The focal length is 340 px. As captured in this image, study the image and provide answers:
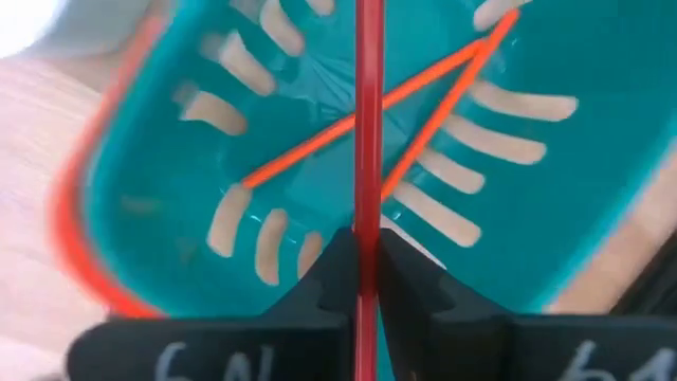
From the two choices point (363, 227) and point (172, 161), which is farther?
point (172, 161)

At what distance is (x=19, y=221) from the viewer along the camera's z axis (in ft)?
0.587

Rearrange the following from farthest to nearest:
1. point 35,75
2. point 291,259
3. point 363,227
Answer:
point 291,259 > point 35,75 > point 363,227

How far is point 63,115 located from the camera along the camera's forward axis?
171mm

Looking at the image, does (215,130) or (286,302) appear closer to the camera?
(286,302)

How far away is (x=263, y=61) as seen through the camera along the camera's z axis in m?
0.189

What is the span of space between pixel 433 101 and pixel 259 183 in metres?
0.122

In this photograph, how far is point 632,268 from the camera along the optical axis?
319mm

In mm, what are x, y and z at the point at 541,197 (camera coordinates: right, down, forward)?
(103, 4, 170)

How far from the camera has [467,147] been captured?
0.229 metres

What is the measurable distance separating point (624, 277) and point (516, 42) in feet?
0.852

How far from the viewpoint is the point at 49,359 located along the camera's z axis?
20.3 centimetres

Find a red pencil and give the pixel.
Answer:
(368, 126)

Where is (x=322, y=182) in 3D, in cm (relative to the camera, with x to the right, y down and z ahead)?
(-0.9, -0.4, 21.8)

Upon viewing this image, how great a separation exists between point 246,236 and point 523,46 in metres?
0.210

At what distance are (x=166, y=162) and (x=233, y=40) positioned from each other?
0.251 ft

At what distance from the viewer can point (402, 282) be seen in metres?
0.074

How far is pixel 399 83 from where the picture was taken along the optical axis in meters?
0.211
